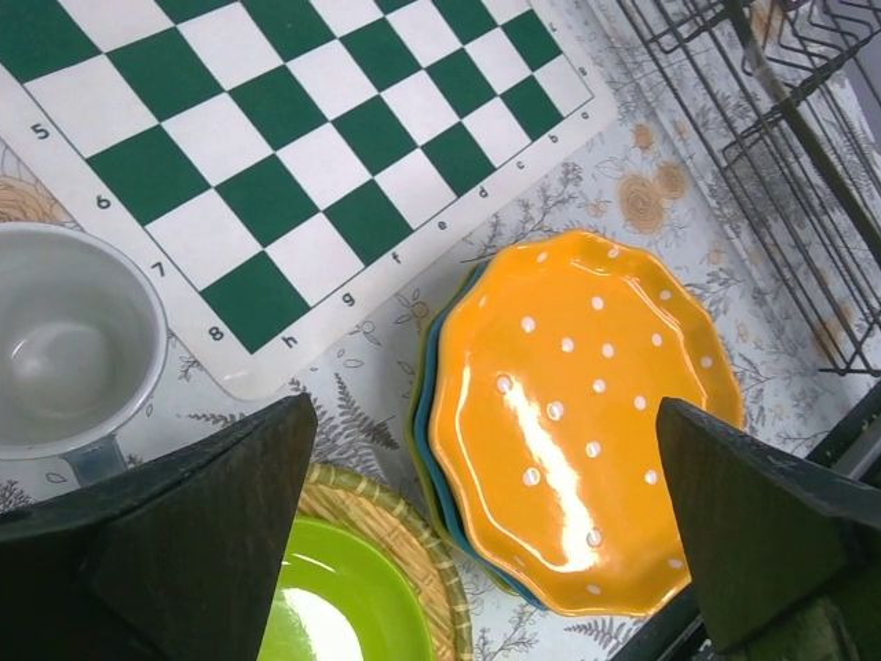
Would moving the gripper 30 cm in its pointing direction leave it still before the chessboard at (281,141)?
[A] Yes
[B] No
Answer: B
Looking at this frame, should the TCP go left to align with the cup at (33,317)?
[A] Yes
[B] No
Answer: A
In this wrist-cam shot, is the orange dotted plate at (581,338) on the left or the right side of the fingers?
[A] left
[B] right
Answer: B
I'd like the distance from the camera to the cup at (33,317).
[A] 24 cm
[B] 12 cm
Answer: A
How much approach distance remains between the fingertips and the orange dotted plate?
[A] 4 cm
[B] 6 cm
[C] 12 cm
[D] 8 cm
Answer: C
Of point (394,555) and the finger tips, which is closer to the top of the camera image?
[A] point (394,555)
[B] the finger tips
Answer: B
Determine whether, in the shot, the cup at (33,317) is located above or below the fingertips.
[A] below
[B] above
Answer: B
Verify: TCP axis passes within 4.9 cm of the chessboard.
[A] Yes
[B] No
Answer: B
